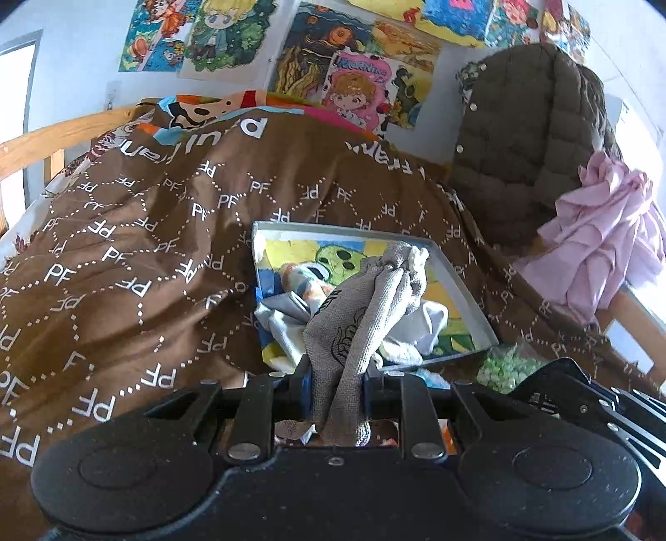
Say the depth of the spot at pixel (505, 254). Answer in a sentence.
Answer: In camera coordinates, the spot at pixel (505, 254) has a depth of 75.4 cm.
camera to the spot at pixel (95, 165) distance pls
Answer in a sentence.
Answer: The camera sees the spot at pixel (95, 165) at a depth of 41.3 cm.
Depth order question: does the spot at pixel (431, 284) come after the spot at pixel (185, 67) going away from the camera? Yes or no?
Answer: No
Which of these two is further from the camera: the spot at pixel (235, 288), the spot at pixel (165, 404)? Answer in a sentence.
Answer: Out of the spot at pixel (235, 288) and the spot at pixel (165, 404), the one further from the camera is the spot at pixel (235, 288).
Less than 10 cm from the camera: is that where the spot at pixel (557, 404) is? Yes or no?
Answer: No
